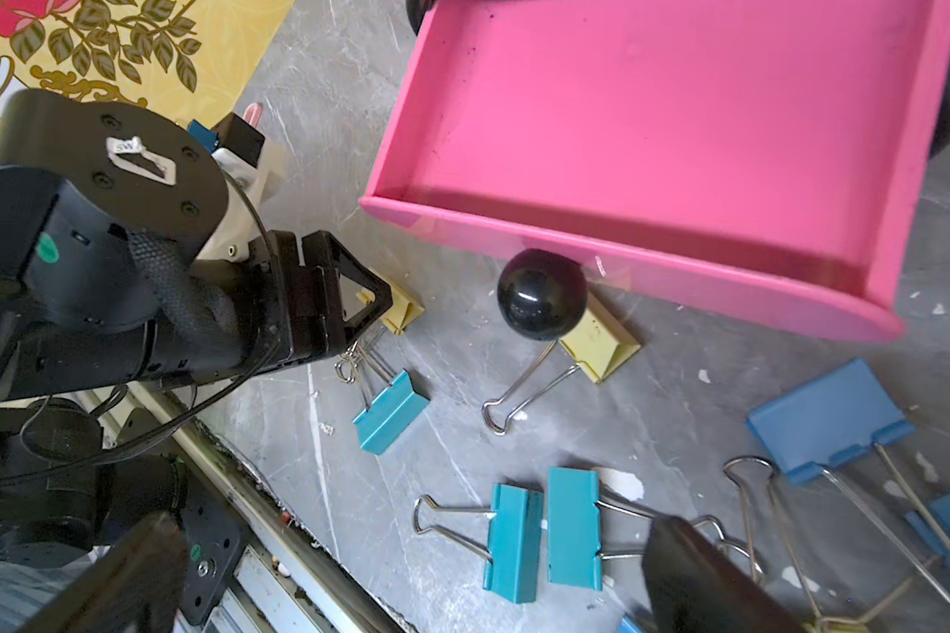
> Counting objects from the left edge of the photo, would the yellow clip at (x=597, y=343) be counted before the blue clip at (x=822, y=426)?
yes
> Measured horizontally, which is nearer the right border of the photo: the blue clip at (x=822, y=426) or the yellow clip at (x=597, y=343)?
the blue clip
